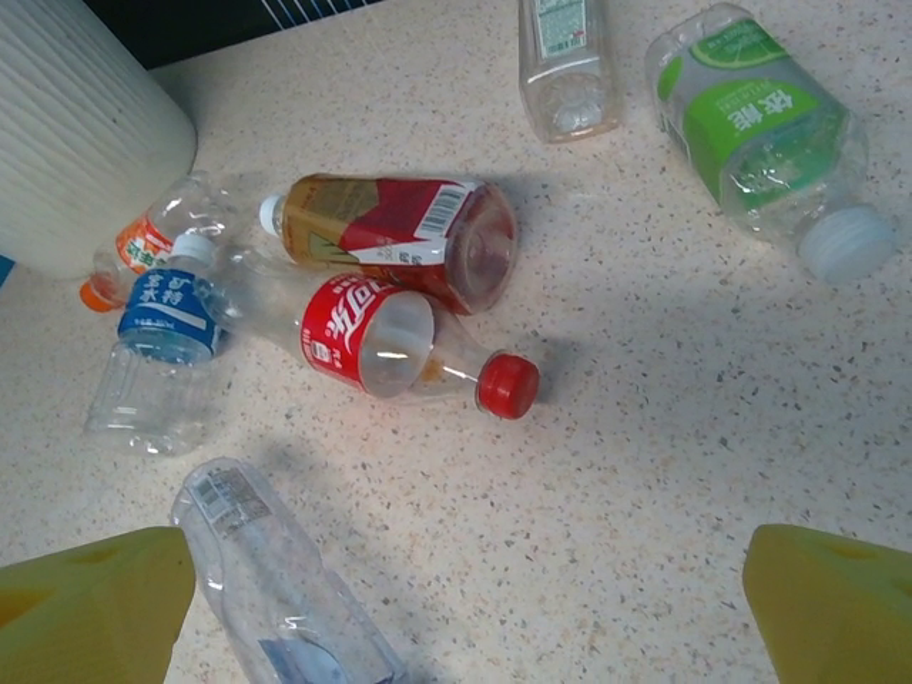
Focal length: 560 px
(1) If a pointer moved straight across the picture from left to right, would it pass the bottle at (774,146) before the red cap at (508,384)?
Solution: no
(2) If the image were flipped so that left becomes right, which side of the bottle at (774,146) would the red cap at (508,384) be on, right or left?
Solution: right
